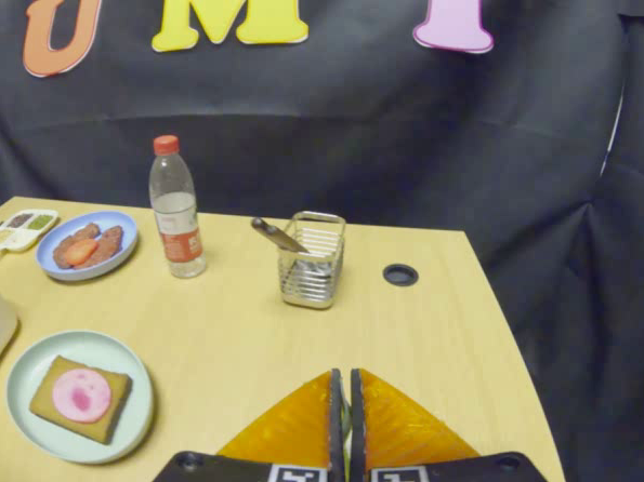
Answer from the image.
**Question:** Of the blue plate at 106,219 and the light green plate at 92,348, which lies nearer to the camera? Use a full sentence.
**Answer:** In the depth comparison of the blue plate at 106,219 and the light green plate at 92,348, the closer one is the light green plate.

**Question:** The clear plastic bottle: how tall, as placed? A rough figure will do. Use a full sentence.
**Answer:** In this pose, the height of the clear plastic bottle is 23 cm.

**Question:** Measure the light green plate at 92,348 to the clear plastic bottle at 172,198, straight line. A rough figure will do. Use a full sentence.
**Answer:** The direct distance between the light green plate at 92,348 and the clear plastic bottle at 172,198 works out to 26 cm.

